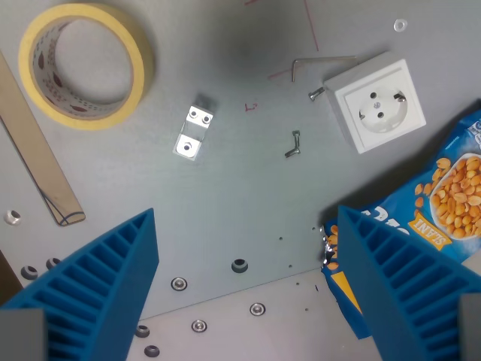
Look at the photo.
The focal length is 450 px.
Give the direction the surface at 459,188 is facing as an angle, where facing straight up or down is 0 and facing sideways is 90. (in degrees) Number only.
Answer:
4
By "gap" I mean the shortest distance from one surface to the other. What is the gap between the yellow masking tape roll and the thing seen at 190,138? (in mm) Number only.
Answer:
38
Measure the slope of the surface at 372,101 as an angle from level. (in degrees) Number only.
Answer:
6
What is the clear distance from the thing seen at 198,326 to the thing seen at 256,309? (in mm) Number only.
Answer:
51
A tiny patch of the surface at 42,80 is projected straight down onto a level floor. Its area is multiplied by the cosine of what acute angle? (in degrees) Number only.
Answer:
88
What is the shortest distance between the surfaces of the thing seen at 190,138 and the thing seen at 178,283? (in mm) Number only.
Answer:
144
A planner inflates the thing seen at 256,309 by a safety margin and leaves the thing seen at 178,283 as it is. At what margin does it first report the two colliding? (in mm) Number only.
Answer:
73
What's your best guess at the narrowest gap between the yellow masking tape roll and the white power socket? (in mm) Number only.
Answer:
148
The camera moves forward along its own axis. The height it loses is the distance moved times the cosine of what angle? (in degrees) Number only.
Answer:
20
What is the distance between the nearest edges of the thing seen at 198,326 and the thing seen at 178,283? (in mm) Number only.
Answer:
39
